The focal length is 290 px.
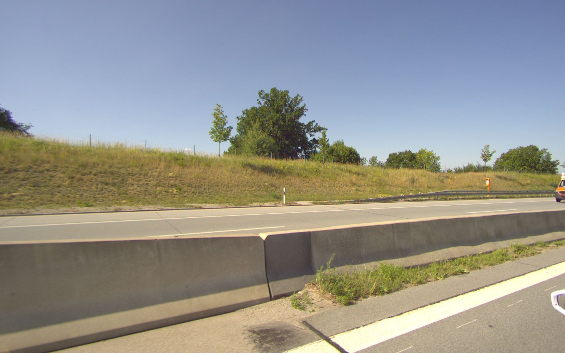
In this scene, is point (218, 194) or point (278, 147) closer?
point (218, 194)

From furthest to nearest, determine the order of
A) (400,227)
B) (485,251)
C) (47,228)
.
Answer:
1. (47,228)
2. (485,251)
3. (400,227)

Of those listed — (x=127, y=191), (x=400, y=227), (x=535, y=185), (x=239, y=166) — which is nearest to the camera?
(x=400, y=227)

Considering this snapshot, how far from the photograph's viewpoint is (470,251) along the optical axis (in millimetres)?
5960

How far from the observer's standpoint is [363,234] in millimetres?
4824

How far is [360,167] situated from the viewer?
1322 inches

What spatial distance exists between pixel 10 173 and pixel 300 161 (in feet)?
75.5

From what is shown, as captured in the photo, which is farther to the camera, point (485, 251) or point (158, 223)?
point (158, 223)

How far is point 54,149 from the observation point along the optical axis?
2027 cm

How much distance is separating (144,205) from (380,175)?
24571mm

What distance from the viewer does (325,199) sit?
848 inches

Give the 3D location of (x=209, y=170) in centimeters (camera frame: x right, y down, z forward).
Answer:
(-593, -64, 2294)

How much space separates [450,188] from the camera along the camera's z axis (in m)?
30.1

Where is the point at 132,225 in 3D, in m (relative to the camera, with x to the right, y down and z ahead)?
(-4.88, 1.45, 9.28)

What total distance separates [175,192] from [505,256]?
1758 cm

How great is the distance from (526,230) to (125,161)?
22.0 metres

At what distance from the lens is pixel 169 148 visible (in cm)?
2742

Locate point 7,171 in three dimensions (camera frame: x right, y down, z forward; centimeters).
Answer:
(-1554, -40, 1626)

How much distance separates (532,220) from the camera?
769cm

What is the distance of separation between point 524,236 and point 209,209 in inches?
463

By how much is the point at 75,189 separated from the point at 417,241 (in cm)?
1830

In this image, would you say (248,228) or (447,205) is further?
(447,205)

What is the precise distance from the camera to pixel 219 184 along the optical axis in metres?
21.5
